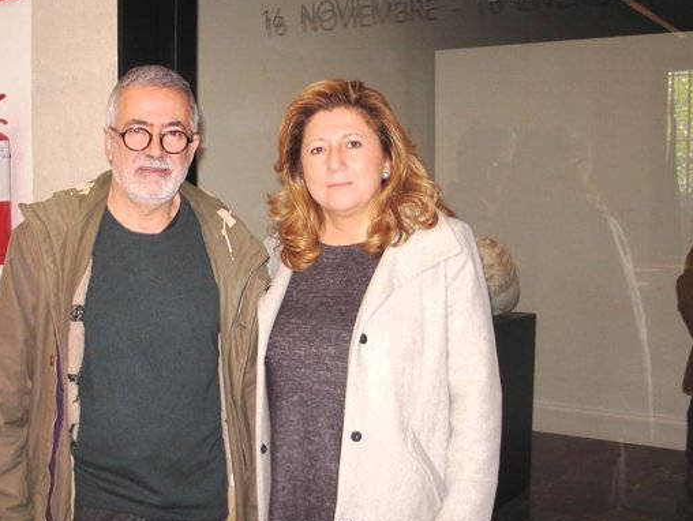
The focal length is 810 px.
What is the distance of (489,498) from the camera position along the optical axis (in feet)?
5.92

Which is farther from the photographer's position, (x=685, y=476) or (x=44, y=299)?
(x=685, y=476)

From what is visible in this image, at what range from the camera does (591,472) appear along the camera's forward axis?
265 centimetres

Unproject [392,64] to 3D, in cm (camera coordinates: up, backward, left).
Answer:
(65, -272, -15)

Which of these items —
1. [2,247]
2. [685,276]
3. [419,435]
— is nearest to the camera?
[419,435]

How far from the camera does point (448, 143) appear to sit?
106 inches

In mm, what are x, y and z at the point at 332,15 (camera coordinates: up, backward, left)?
(856, -2844, 50)

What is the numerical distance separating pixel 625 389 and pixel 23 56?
2.37m

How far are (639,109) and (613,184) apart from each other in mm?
234

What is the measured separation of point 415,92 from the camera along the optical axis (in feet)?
8.89

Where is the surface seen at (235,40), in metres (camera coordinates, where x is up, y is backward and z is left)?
(0.84, -3.10, 0.42)

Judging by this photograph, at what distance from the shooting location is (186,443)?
2004 millimetres

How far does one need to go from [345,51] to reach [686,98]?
1122 mm

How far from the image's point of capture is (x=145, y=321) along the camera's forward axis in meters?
1.99

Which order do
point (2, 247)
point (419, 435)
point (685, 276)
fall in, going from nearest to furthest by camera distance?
point (419, 435) < point (685, 276) < point (2, 247)

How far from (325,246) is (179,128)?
0.48 metres

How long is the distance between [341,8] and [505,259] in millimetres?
1033

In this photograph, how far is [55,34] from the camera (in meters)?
2.86

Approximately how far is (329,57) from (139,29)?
669mm

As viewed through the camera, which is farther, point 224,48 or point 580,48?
point 224,48

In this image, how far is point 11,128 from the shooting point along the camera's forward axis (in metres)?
2.98

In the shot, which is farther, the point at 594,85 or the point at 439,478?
the point at 594,85

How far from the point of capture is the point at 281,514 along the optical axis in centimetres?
194
